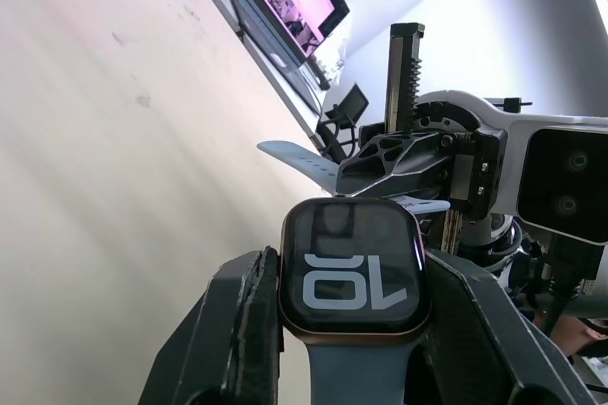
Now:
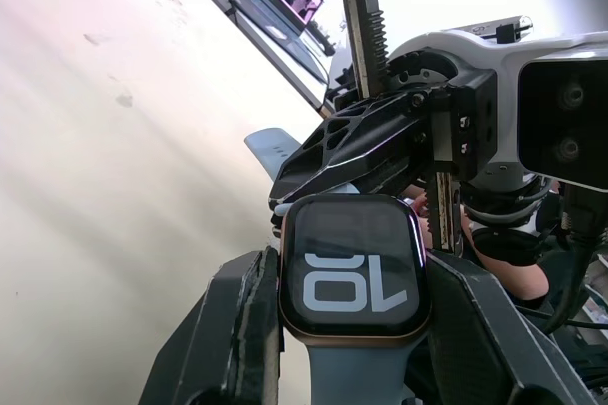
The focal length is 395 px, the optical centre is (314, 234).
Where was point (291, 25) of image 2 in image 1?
[293, 56]
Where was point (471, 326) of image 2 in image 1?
on the gripper
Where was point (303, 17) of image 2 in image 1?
[305, 50]
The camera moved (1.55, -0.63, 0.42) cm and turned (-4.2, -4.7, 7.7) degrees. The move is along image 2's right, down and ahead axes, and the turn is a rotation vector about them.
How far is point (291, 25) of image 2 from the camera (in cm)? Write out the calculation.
In image 1: (293, 56)
Lens distortion: small
Corrected for the turn = (293, 56) rotated by (4.2, 4.7, -7.7) degrees = (299, 23)
Shift in x = 299 − 291 = 8 px, too small to triangulate
Depth ≈ 90.9 cm
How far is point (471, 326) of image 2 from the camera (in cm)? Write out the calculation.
In image 1: it moves with the camera, so can't triangulate
Depth ≈ 6.8 cm
